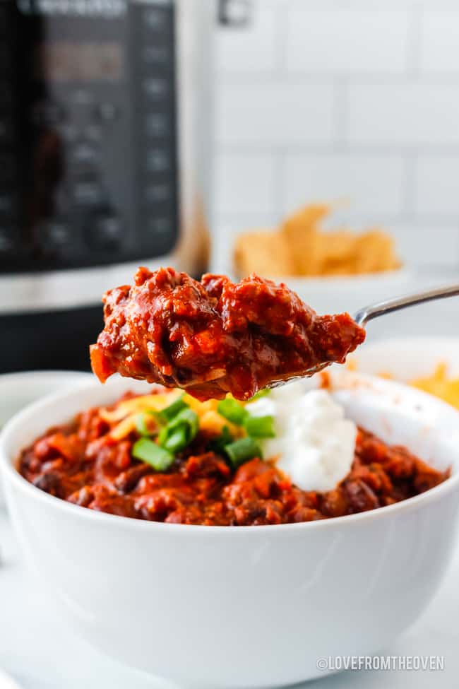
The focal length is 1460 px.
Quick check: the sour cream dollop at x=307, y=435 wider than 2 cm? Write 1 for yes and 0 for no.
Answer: 1
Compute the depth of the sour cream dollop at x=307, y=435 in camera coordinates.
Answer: 41.4 cm from the camera.
